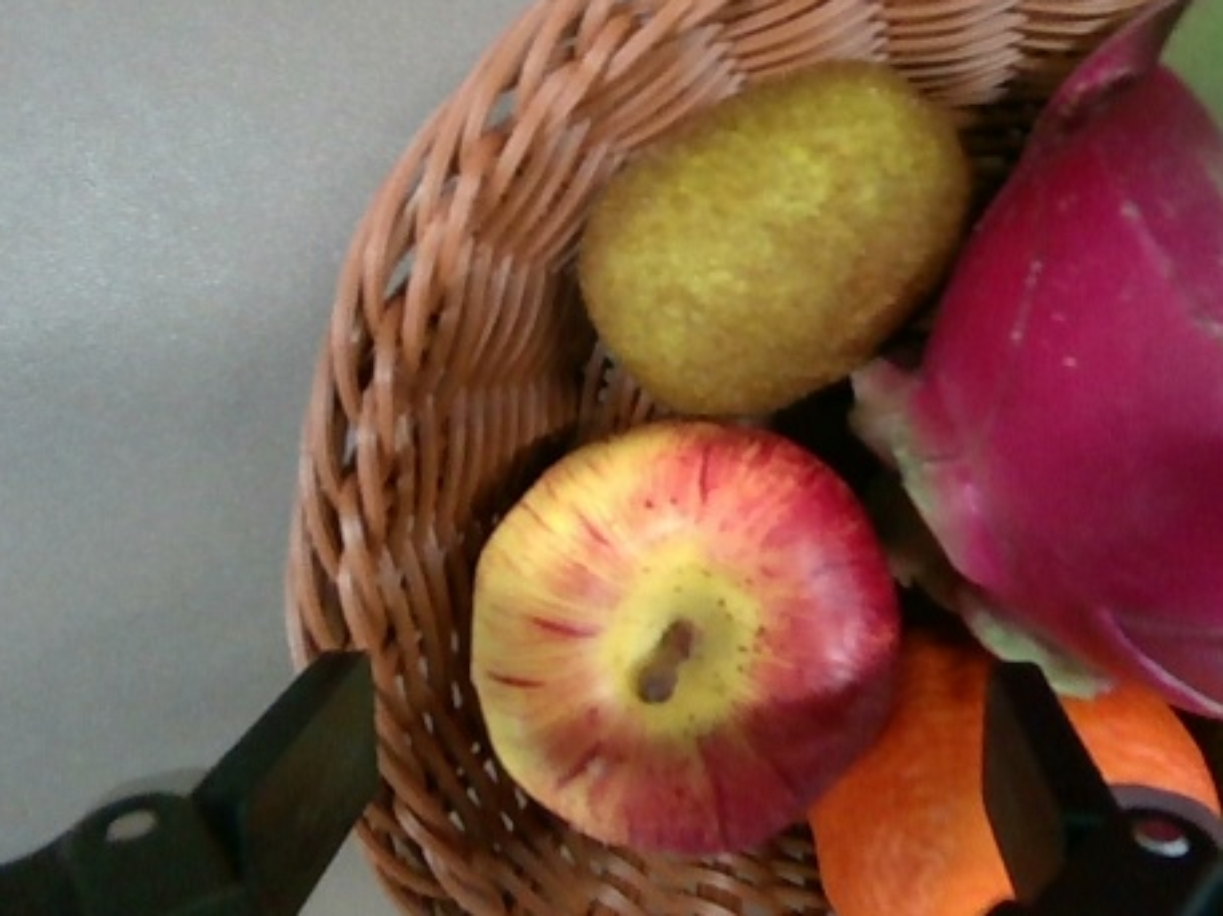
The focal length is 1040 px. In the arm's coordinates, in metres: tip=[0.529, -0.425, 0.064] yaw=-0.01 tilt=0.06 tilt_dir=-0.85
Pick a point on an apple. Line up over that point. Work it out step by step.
Apple: pixel (676, 634)
Spot straight below the gripper: (680, 720)
Gap right in the image: about 0.000 m
Gap up in the image: about 0.016 m
Image right, in the arm's axes = (cos(yaw), sin(yaw)) = (cos(-0.01), sin(-0.01)) = (1.000, -0.010)
Image up, in the arm's axes = (-sin(yaw), cos(yaw)) = (0.010, 1.000)
Move = gap right * image right + gap up * image up = 0.000 * (1.000, -0.010) + 0.016 * (0.010, 1.000) = (0.000, 0.016) m
Goal = tip + move = (0.529, -0.425) + (0.000, 0.016) = (0.529, -0.409) m
Distance to move = sqrt(0.000^2 + 0.016^2) = 0.016 m
Lined up to begin with (within 0.02 m)? 0.016 < 0.02, so yes
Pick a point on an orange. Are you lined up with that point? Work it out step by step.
Orange: pixel (914, 853)
Spot straight below the gripper: (680, 720)
Gap right in the image: about 0.037 m
Gap up in the image: about -0.023 m
Image right, in the arm's axes = (cos(yaw), sin(yaw)) = (cos(-0.01), sin(-0.01)) = (1.000, -0.010)
Image up, in the arm's axes = (-sin(yaw), cos(yaw)) = (0.010, 1.000)
Move = gap right * image right + gap up * image up = 0.037 * (1.000, -0.010) + (-0.023) * (0.010, 1.000) = (0.037, -0.023) m
Goal = tip + move = (0.529, -0.425) + (0.037, -0.023) = (0.566, -0.448) m
Distance to move = sqrt(0.037^2 + (-0.023)^2) = 0.044 m
Lined up (within 0.02 m)? 0.044 >= 0.02, so no
